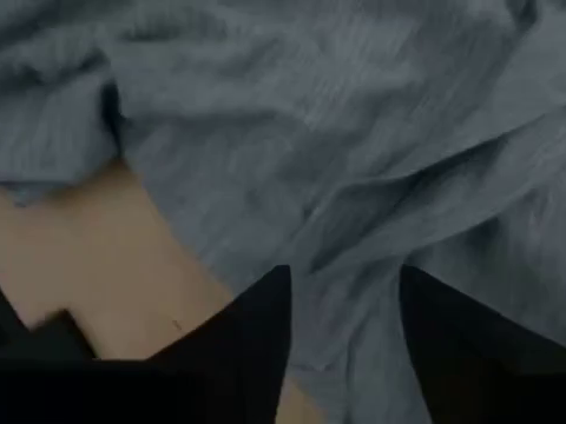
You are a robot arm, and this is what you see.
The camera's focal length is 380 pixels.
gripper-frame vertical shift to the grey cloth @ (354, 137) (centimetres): up 3.4
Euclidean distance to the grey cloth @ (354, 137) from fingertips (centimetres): 5.3
